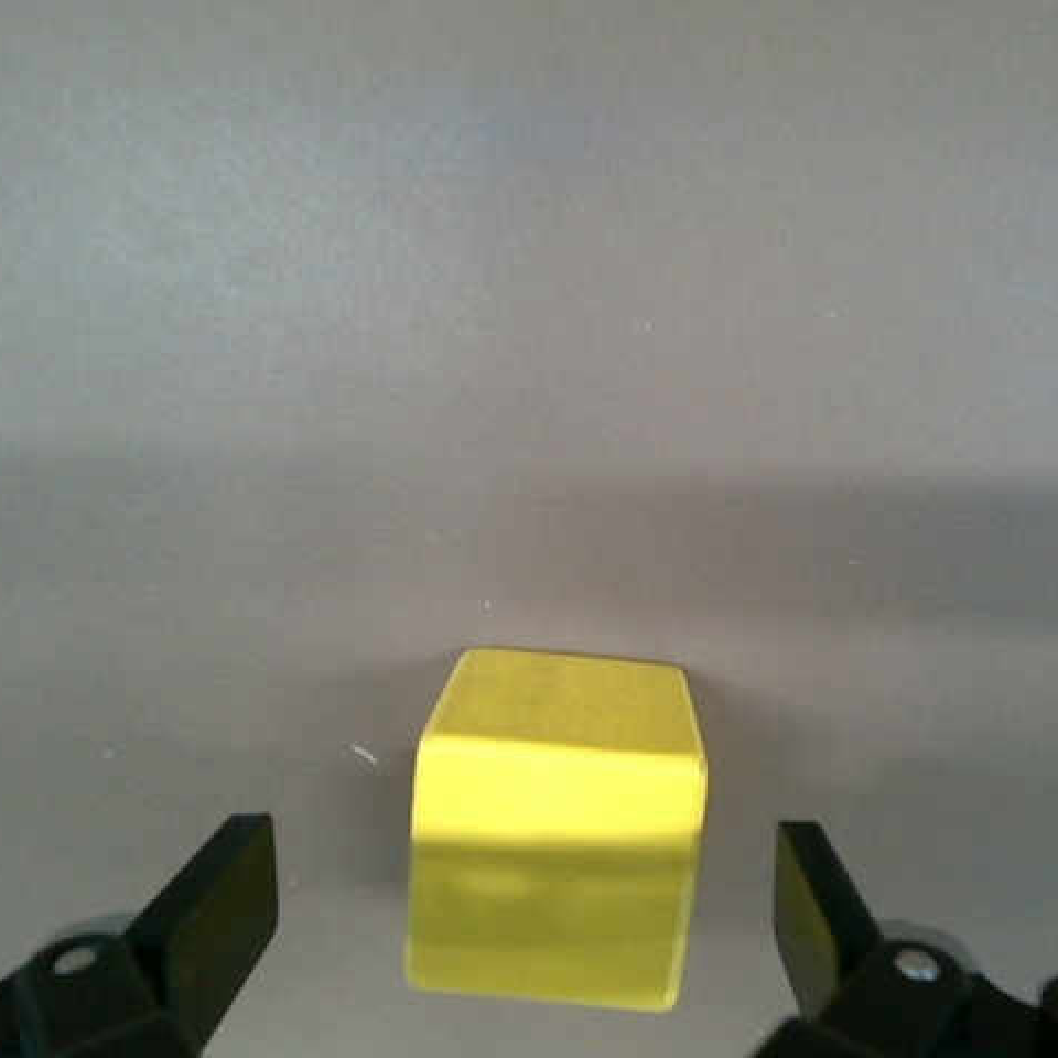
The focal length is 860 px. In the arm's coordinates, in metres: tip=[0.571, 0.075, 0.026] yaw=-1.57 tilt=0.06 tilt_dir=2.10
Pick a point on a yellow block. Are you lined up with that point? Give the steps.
Yellow block: pixel (563, 765)
Going straight down, the gripper lands at: (533, 842)
Error right in the picture ≈ 0.008 m
Error up in the picture ≈ 0.024 m
Picture right, in the arm's axes = (cos(yaw), sin(yaw)) = (cos(-1.57), sin(-1.57)) = (0.001, -1.000)
Picture up, in the arm's axes = (-sin(yaw), cos(yaw)) = (1.000, 0.001)
Move = error right · picture right + error up · picture up = 0.008 · (0.001, -1.000) + 0.024 · (1.000, 0.001) = (0.024, -0.008) m
New position = tip + move = (0.571, 0.075) + (0.024, -0.008) = (0.595, 0.067) m
Distance to move = √(0.024² + (-0.008)²) = 0.025 m
Lined up (within 0.02 m)? 0.025 ≥ 0.02, so no
